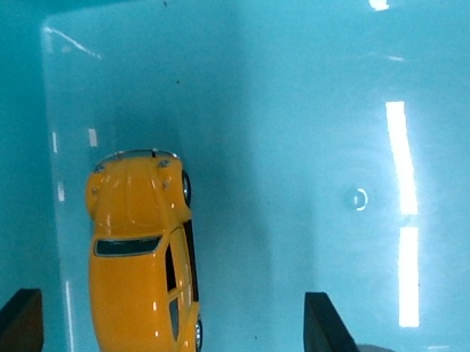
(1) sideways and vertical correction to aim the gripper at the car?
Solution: Correction is 1.2 cm left and 0.2 cm up.
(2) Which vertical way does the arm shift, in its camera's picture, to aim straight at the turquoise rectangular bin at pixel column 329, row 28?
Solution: That's a move up.
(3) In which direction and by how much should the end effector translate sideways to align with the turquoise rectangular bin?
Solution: 6.9 cm right.
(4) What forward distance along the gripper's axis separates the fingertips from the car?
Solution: 0.6 cm along the approach axis.
